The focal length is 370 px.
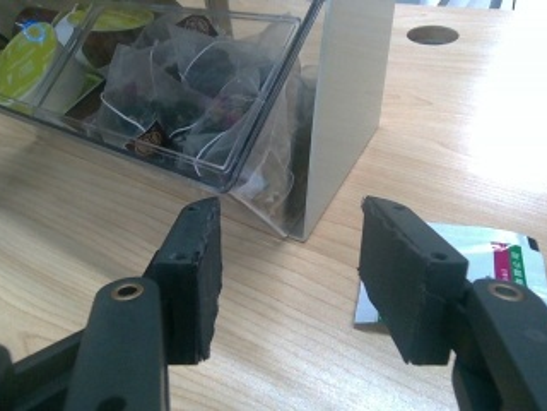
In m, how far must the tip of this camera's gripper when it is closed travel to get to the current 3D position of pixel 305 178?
0.084

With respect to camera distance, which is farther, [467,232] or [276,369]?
[467,232]

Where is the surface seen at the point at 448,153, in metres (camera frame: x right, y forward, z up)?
(0.118, 0.254, 0.035)

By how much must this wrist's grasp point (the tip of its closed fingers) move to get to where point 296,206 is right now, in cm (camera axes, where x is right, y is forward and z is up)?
(0.7, 9.1, 0.6)

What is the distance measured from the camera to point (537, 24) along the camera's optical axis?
378 millimetres

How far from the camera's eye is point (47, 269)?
21.5 cm

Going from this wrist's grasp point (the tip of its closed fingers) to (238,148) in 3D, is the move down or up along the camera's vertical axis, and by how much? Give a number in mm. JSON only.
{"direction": "up", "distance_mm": 28}

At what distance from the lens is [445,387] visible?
0.514 feet

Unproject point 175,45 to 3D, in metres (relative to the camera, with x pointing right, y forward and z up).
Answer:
(-0.058, 0.217, 0.095)

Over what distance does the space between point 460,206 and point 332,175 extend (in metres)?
0.077

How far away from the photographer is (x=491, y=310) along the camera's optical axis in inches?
2.42

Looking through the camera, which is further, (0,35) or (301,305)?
(0,35)

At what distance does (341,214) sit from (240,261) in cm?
6.7

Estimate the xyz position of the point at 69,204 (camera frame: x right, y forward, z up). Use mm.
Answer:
(-143, 254, 1)

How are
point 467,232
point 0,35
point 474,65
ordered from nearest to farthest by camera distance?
point 467,232
point 0,35
point 474,65

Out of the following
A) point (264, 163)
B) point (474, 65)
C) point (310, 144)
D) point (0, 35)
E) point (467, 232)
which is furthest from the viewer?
point (474, 65)

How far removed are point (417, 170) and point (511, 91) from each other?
0.419 feet

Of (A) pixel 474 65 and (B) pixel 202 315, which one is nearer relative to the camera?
(B) pixel 202 315

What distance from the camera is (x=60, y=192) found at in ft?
0.866

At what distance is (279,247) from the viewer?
0.213 metres

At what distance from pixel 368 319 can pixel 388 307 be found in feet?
0.318

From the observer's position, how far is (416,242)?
0.255 ft

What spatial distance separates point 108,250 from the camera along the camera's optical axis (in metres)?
0.222

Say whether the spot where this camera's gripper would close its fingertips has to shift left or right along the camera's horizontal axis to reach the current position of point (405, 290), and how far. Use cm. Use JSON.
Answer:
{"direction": "right", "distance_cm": 2.3}

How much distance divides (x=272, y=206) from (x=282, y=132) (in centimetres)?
3.6

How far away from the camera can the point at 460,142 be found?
0.856 ft

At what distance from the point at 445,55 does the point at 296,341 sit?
30.9cm
